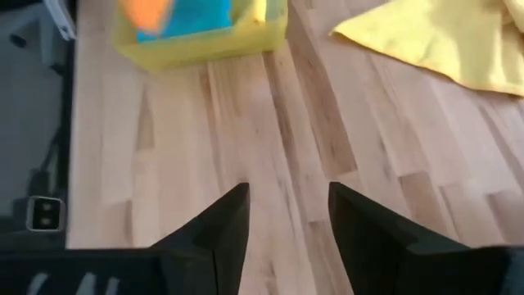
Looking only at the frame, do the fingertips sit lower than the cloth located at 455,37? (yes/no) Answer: yes
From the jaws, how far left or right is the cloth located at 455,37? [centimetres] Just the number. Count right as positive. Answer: 27.1
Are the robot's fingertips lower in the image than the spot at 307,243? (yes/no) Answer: no
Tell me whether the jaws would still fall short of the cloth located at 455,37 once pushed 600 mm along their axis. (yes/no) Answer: no
